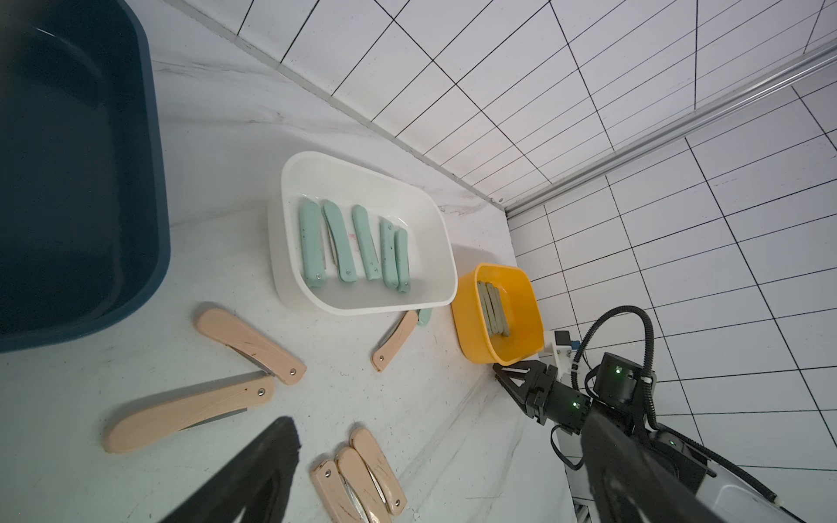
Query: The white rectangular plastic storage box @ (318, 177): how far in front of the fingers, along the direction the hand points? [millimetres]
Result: Roughly 275 mm
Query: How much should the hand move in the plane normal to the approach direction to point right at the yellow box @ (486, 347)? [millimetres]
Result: Right 83 mm, down 225 mm
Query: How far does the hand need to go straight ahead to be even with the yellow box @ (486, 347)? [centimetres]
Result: Roughly 28.6 cm
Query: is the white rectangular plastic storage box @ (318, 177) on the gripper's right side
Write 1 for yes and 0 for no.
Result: 0
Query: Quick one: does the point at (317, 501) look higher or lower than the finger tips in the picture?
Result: Lower
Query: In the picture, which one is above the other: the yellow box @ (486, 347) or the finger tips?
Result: The yellow box @ (486, 347)
